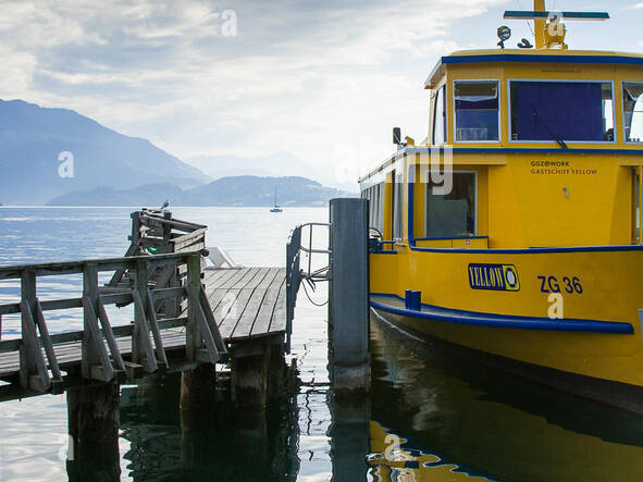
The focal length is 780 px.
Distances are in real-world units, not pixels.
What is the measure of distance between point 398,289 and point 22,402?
706cm

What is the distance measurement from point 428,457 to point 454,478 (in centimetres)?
91

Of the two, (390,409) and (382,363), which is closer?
(390,409)

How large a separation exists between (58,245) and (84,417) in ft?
187

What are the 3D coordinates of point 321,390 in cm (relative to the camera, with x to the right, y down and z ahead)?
(3, 292, 1552)

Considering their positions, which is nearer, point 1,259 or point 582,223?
point 582,223

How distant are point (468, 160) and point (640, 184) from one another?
2.96m

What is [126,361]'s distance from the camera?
10425 millimetres

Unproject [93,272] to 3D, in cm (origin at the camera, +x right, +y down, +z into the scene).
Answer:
(-265, 36, 949)

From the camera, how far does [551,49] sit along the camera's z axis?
44.5 feet

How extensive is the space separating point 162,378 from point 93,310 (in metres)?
5.49

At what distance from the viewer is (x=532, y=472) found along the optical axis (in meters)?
9.35

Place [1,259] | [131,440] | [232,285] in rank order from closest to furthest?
1. [131,440]
2. [232,285]
3. [1,259]

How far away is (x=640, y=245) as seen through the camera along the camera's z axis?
394 inches

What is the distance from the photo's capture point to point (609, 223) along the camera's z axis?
12437 mm

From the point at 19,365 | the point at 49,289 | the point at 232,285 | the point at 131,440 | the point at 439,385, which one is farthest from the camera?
the point at 49,289

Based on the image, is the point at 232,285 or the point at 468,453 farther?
the point at 232,285

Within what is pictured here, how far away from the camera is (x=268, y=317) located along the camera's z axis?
12.5 meters

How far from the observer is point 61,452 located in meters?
11.0

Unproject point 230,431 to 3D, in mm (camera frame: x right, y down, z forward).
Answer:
(-1313, 2783, 11743)

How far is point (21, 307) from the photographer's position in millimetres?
9121

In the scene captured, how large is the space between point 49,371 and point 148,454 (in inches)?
92.7

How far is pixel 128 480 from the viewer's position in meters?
9.77
